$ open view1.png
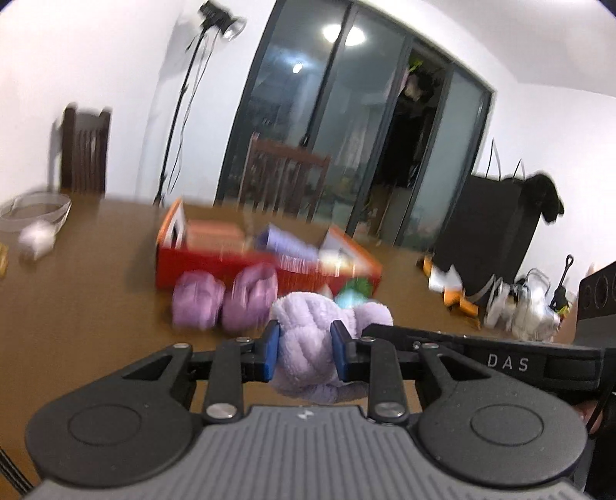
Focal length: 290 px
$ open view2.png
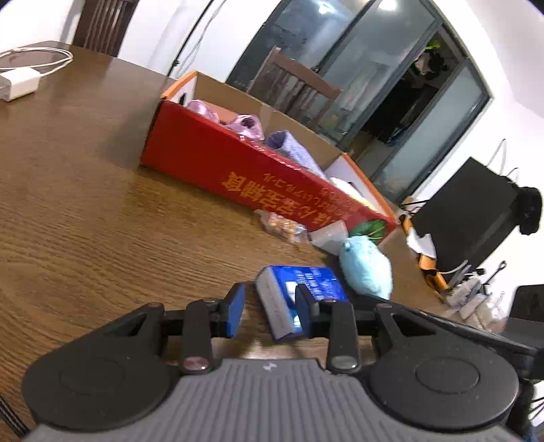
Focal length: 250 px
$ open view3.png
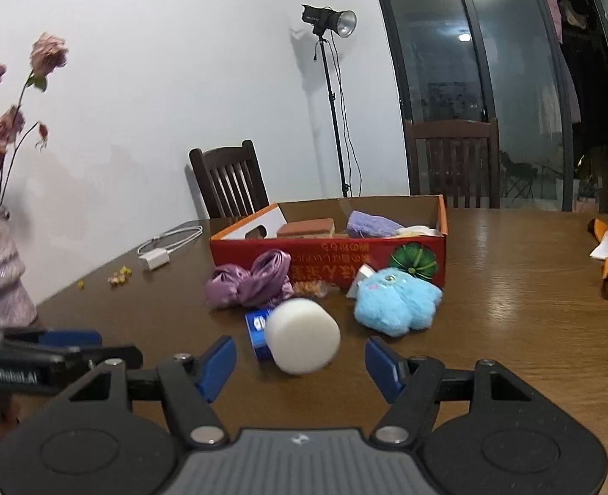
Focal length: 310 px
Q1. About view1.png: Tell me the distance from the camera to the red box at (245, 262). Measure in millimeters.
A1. 356 mm

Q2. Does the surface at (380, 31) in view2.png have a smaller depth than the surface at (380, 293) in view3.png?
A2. No

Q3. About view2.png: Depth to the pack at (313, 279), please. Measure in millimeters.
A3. 187 mm

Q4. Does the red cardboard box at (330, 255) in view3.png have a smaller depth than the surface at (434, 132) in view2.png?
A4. Yes

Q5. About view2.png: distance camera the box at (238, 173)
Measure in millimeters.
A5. 239 mm

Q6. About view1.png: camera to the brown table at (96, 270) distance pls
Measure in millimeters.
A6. 327 mm

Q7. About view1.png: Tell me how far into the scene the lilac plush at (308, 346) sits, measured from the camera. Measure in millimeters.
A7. 136 mm

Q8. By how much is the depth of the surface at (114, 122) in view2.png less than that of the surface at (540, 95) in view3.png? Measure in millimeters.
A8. 1205 mm

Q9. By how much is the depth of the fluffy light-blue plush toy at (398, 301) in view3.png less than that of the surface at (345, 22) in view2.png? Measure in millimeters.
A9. 1186 mm

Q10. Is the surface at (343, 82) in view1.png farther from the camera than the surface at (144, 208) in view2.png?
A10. Yes

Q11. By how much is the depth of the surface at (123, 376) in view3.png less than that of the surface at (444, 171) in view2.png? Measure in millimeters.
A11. 2275 mm

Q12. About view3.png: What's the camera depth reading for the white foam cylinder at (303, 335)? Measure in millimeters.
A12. 249 mm

